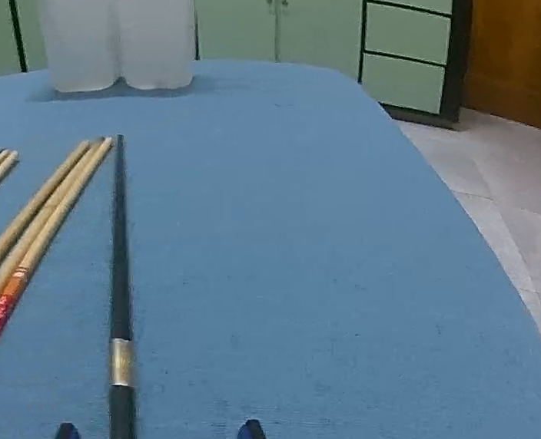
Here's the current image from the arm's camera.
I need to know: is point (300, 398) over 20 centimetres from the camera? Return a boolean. false
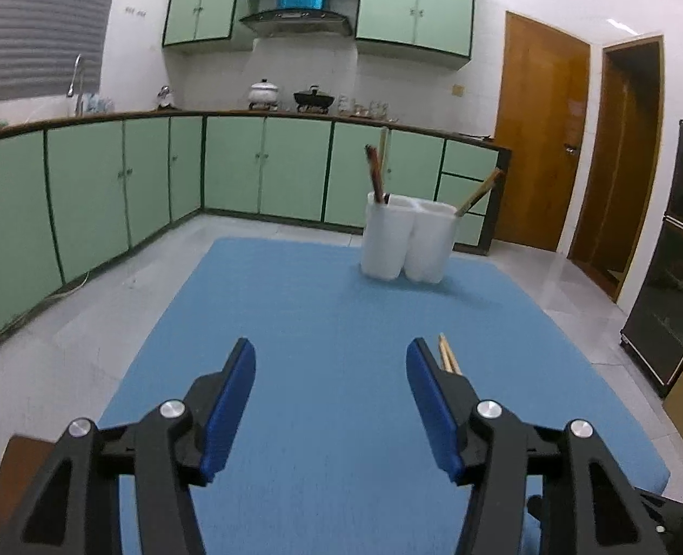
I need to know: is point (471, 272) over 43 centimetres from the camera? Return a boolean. true
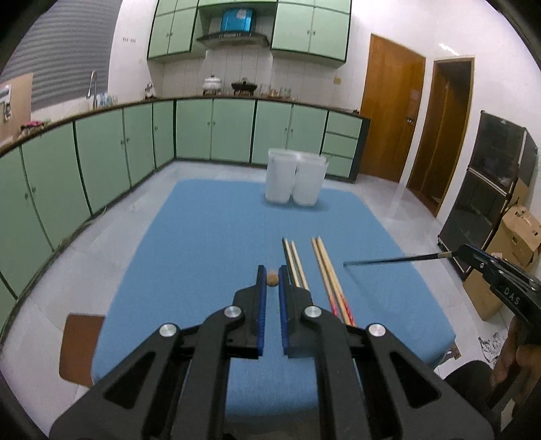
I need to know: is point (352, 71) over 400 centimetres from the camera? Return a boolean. false
